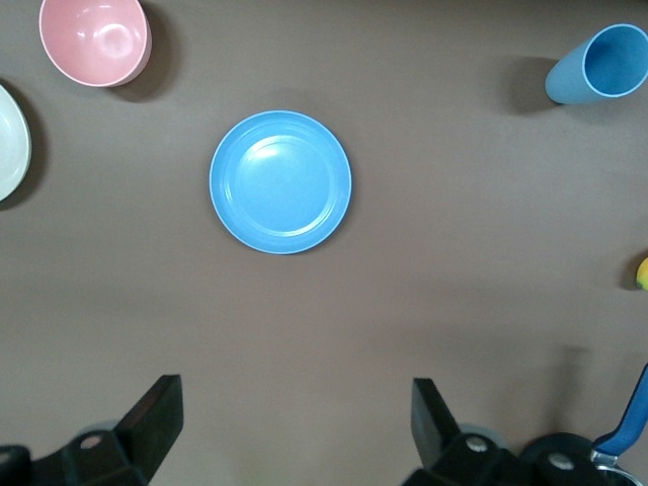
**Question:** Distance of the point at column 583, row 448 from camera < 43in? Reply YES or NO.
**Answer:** YES.

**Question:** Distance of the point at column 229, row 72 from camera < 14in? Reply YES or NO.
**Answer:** NO.

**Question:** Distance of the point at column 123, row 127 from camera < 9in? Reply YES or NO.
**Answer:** NO.

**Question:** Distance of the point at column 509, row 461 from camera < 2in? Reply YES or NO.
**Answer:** NO.

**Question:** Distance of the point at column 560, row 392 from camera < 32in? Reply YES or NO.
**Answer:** YES.

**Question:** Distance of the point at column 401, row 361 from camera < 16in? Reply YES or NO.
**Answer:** NO.

